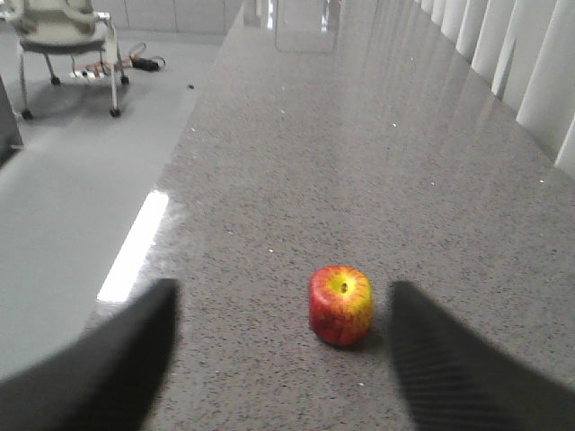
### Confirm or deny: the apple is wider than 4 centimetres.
yes

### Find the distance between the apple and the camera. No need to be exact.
44 centimetres

